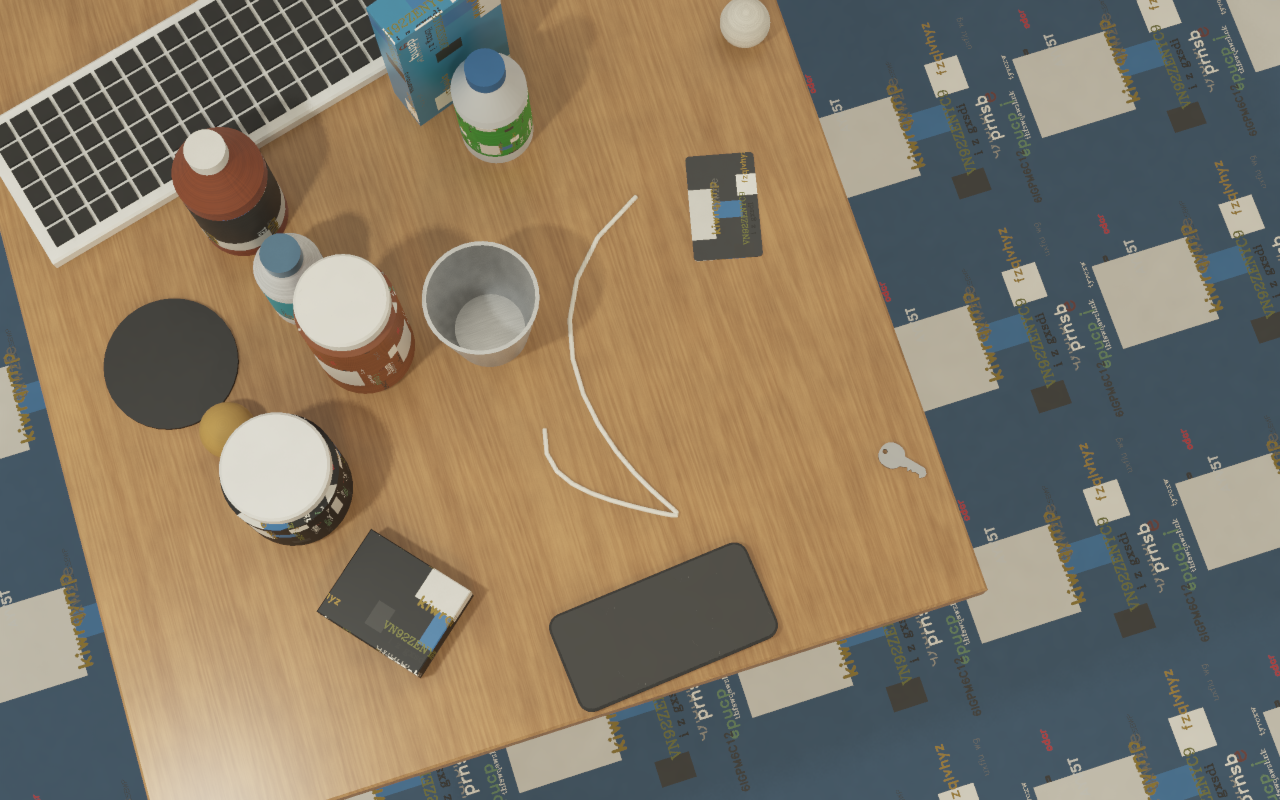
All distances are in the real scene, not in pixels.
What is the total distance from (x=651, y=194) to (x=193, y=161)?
359mm

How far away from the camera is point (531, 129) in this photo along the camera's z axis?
1.597m

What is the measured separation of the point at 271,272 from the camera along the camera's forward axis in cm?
148.1

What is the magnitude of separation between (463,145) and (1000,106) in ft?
3.747

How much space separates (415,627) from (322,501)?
0.118m

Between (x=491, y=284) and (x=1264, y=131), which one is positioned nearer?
(x=491, y=284)

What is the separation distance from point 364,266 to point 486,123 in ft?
0.519

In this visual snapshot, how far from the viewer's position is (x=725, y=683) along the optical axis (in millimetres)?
2414

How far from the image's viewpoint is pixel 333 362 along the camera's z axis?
1470 millimetres

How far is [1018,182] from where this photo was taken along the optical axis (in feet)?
8.366

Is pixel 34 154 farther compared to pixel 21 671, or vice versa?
pixel 21 671

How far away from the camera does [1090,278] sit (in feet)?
8.273

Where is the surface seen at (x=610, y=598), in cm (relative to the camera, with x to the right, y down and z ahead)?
(-2.2, 14.8, 152.2)

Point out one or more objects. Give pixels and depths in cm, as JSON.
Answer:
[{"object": "jar", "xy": [354, 323], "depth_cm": 143.5}, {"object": "ball", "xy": [221, 425], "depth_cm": 151.8}]

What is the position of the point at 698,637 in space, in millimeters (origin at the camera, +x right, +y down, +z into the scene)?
(43, 176, 1515)

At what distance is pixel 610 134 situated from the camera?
161.3 cm

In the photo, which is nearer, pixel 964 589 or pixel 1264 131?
pixel 964 589

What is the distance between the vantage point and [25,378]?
250.3 cm
